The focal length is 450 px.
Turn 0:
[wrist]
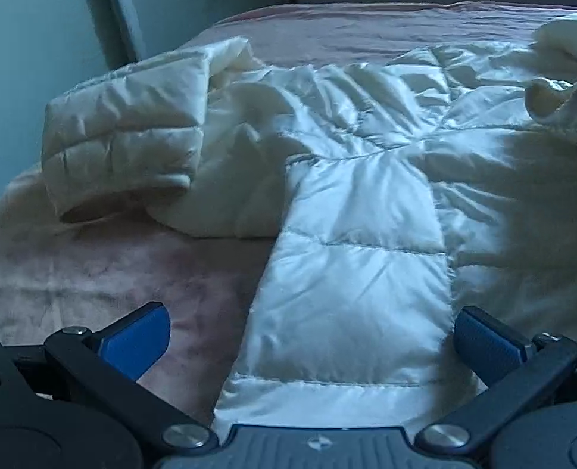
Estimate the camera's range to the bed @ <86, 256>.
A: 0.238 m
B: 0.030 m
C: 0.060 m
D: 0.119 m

A

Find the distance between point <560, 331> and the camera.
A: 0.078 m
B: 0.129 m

B

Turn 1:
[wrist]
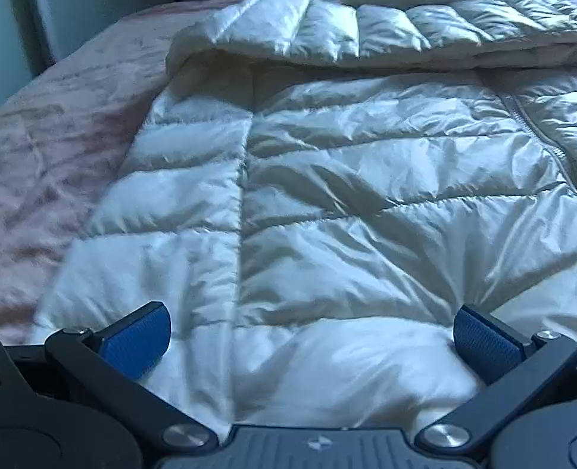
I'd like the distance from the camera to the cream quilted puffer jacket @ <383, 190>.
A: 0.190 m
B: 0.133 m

A

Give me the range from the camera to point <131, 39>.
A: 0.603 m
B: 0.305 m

A

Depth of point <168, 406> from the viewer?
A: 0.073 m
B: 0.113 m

A

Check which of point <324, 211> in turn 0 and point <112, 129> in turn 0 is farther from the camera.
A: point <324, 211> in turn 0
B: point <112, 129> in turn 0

B

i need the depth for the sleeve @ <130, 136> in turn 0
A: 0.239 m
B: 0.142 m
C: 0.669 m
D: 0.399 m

A

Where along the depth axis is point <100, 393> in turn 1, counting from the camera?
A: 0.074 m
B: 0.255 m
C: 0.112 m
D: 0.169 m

A

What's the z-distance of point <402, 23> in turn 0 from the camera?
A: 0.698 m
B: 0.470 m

B

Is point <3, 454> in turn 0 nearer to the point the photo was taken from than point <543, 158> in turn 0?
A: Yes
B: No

A

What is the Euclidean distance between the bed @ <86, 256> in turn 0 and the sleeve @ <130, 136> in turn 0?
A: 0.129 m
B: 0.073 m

B

